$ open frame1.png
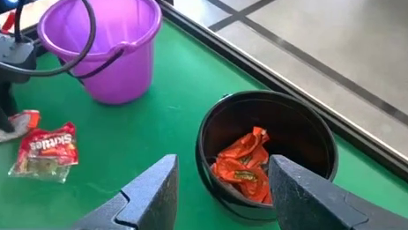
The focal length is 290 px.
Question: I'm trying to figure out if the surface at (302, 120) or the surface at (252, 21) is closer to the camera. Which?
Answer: The surface at (302, 120)

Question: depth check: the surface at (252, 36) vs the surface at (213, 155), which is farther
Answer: The surface at (252, 36)

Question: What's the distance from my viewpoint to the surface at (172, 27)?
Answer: 61.3 centimetres

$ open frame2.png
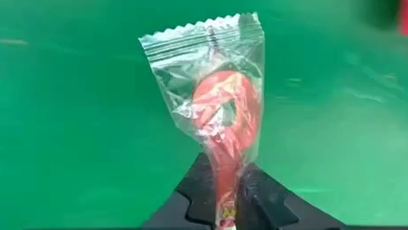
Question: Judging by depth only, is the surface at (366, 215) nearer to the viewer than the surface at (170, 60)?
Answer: No

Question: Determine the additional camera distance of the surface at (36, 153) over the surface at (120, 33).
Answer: 2.1 centimetres

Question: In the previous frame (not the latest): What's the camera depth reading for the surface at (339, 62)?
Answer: 180.1 centimetres

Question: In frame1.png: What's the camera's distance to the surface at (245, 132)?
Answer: 38.8 centimetres

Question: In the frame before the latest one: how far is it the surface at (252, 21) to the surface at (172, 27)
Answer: 157.0 centimetres

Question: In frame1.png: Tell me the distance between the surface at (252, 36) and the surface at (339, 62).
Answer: 58.0 centimetres

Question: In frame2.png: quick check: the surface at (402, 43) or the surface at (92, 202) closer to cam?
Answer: The surface at (402, 43)

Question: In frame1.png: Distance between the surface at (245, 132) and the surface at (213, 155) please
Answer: 5.5 centimetres

